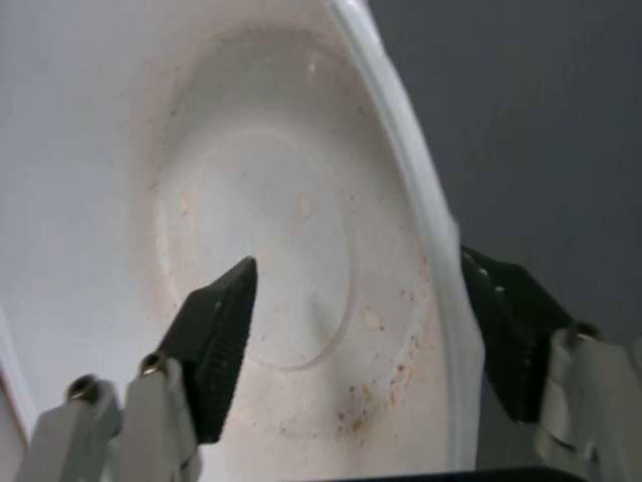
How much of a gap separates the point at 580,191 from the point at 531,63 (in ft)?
0.173

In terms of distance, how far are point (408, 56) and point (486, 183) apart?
0.067 m

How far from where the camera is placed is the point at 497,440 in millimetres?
197

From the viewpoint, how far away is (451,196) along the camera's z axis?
0.607 ft

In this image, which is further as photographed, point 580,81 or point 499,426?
point 499,426

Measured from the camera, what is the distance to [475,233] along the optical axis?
0.604ft

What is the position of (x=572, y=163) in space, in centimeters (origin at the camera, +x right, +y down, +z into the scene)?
(12.1, -2.9, 16.0)

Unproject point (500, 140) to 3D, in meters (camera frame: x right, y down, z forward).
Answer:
(0.092, -0.040, 0.170)

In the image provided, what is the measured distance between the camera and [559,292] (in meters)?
0.175

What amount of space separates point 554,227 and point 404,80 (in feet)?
0.318

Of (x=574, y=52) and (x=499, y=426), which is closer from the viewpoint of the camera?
(x=574, y=52)

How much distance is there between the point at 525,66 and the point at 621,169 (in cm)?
5.7

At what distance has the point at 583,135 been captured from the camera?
15.6 cm

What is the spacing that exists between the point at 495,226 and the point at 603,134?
0.180ft

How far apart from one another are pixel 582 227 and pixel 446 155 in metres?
0.071

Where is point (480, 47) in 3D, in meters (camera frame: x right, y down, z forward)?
(0.079, -0.073, 0.164)

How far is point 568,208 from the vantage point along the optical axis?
0.165 metres

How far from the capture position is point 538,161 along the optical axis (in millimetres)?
165

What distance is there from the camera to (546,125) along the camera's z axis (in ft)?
0.526

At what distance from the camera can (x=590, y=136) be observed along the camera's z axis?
15.5cm
